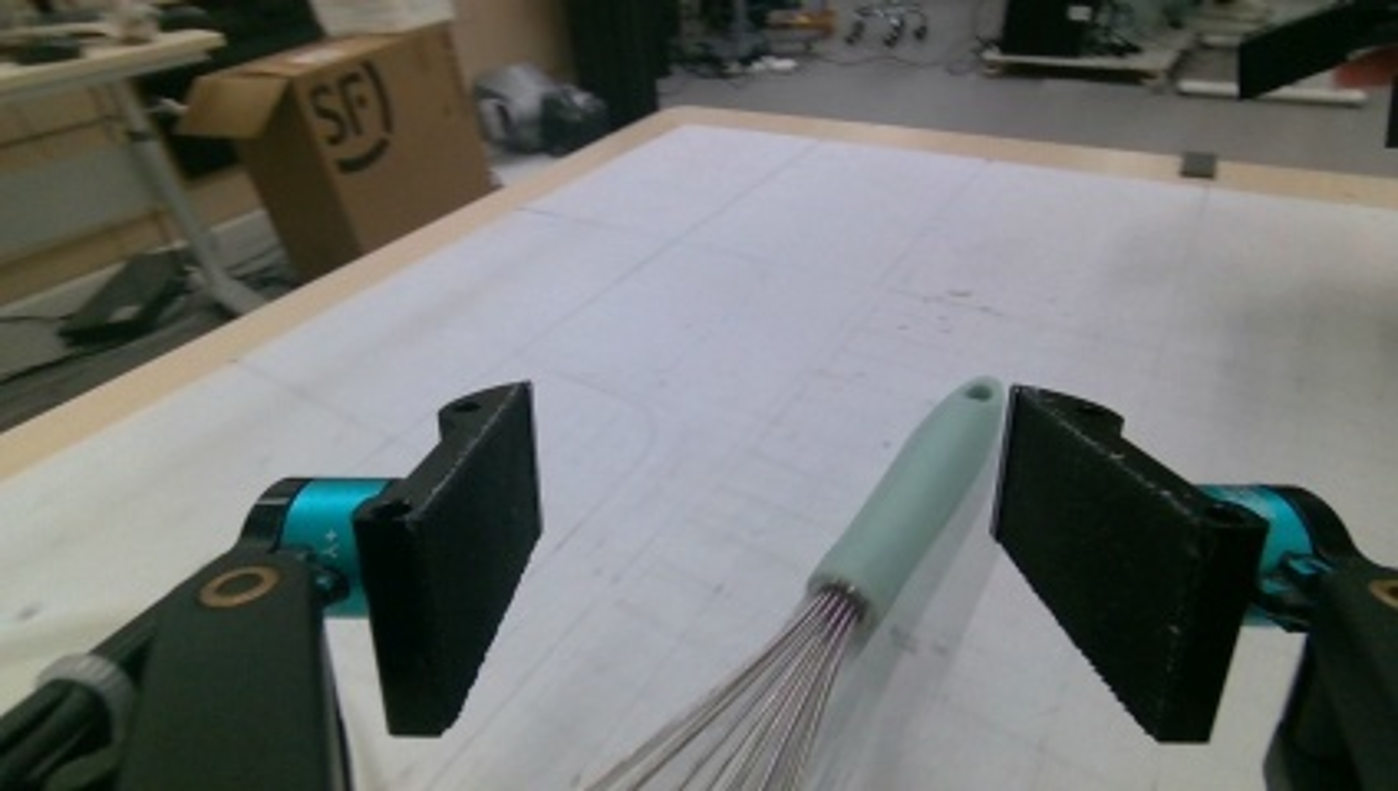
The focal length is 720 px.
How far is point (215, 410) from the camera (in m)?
0.322
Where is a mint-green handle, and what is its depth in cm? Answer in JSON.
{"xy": [872, 561], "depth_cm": 19.4}
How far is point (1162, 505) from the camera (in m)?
0.072
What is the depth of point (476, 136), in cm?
197.1
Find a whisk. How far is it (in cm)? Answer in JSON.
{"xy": [740, 746], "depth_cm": 18.1}
